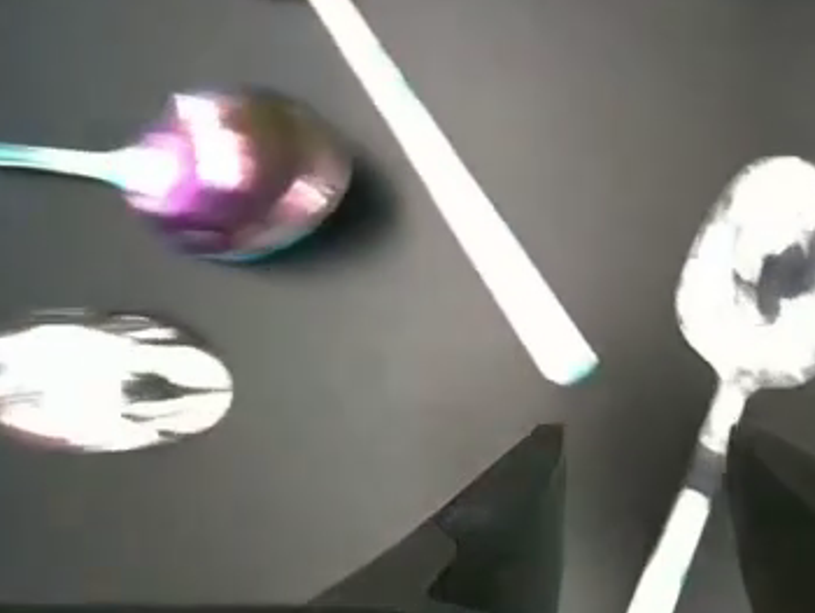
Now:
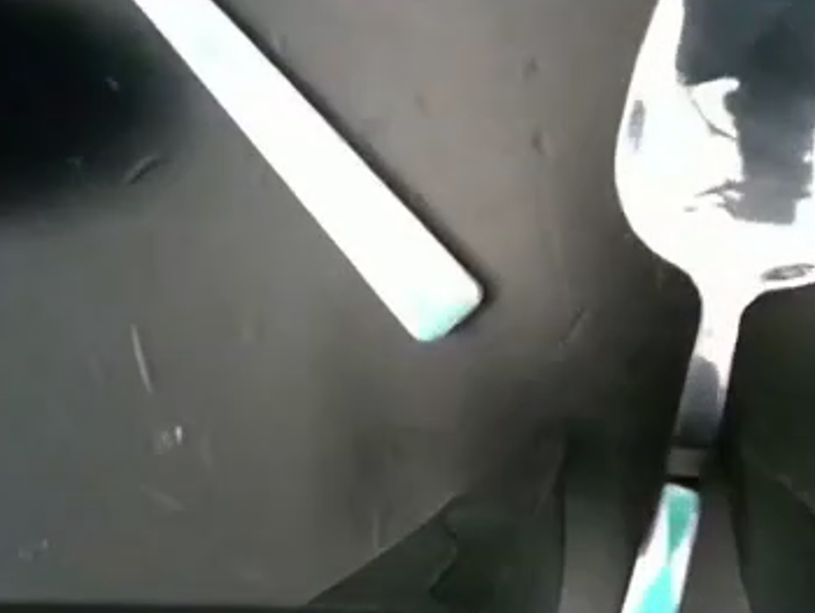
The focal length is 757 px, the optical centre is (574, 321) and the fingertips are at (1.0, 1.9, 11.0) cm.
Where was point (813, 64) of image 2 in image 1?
[795, 257]
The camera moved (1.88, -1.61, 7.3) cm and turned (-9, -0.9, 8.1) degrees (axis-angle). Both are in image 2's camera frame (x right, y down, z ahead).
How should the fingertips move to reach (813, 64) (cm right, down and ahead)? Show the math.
In image 1: (795, 257)
Lens distortion: small
With the camera's turn undone = (795, 257) rotated by (9, 0.9, -8.1) degrees = (794, 102)
Shift in y = 102 - 64 = 38 px
Pixels from centre = 102 - 321 = -219 px
Depth = (focal length · move down - pixels from centre · move ahead) / shift = (757 · (-1.61) - (-219) · 7.3) / 38 = (-1218.77 - (-1598.7)) / 38 = 379.93 / 38 = 10.0 cm
Right of the camera = (x - centre x) · depth / focal length = (813 - 574) · 10.0 / 757 = 3.2 cm
Down from the camera = (y - centre y) · depth / focal length = (64 - 321) · 10.0 / 757 = -3.4 cm
Offset = (right, down, depth) - fingertips = (3.2, -3.4, 10.0) - (1.0, 1.9, 11.0) = (2.2, -5.3, -1.0) cm
Between the fingers? no
